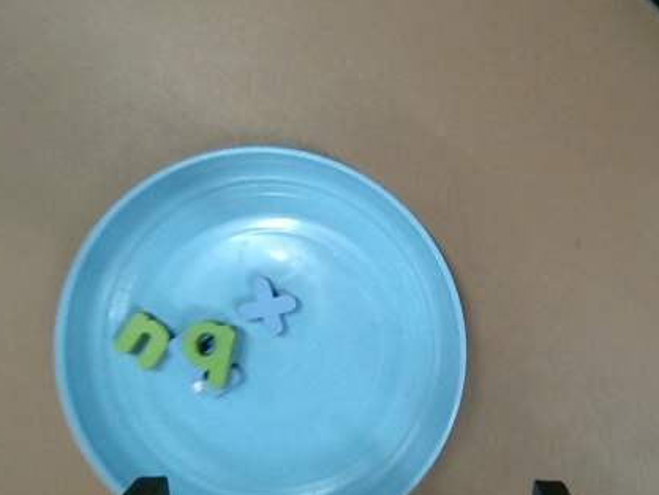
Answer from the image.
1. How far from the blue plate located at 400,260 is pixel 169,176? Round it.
0.12 metres
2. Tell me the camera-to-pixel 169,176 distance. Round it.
0.30 metres
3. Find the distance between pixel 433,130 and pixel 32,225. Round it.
0.21 metres
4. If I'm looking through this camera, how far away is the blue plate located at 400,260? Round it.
0.31 metres
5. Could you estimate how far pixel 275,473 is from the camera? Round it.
0.32 metres
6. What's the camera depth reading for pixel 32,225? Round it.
0.33 metres
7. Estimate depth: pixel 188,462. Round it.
0.32 metres
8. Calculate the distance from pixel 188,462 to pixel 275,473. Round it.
0.05 metres
